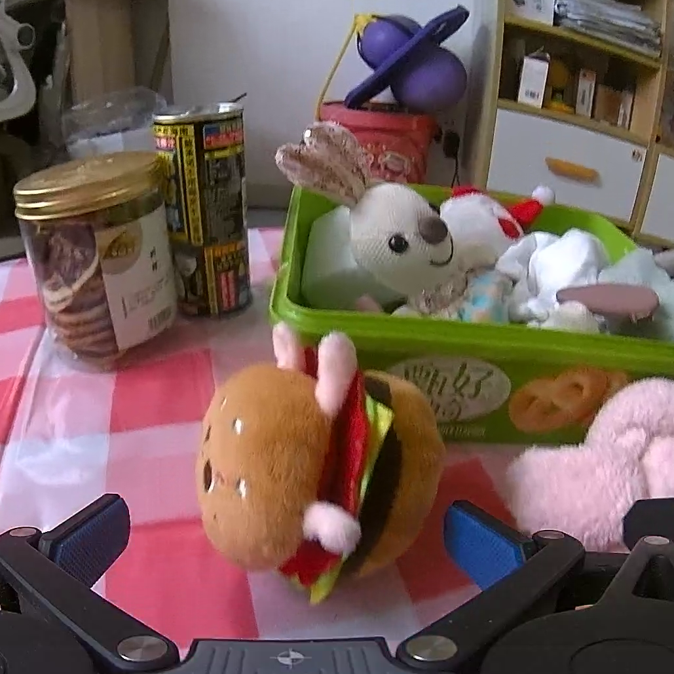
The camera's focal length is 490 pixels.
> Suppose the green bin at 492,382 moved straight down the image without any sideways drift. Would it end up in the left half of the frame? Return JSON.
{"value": "no"}
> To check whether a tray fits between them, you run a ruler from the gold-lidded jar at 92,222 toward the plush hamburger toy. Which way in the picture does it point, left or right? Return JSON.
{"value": "right"}
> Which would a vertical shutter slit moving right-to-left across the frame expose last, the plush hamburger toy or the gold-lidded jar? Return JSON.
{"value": "the gold-lidded jar"}
